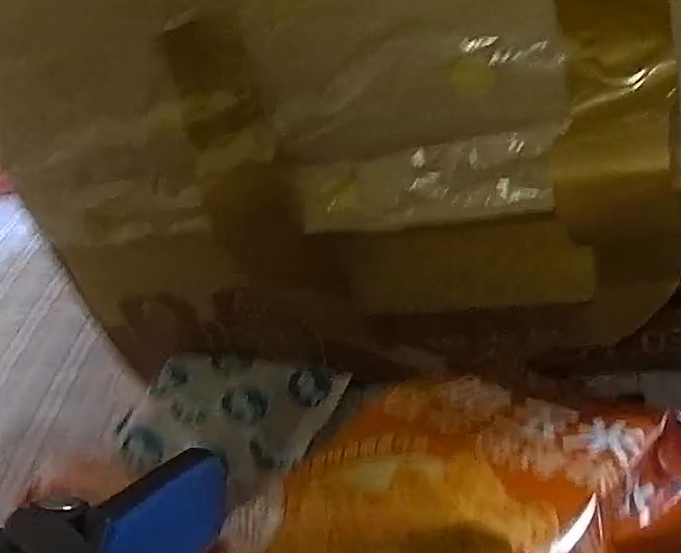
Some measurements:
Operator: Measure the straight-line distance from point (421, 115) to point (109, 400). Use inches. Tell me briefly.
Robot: 8.3 inches or so.
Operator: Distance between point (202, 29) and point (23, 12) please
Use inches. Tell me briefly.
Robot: I get 2.5 inches.
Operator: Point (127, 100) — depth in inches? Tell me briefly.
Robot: Its depth is about 9.0 inches.
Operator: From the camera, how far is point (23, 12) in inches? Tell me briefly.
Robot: Around 8.6 inches.
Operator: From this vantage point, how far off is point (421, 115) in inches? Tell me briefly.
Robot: It's roughly 8.0 inches from the lens.
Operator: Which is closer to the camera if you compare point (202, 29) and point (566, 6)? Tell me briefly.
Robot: Going with point (566, 6).
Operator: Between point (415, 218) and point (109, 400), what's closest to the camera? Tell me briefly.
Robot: Closer: point (415, 218)
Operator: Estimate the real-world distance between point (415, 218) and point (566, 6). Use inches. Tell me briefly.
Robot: About 2.8 inches, straight-line.
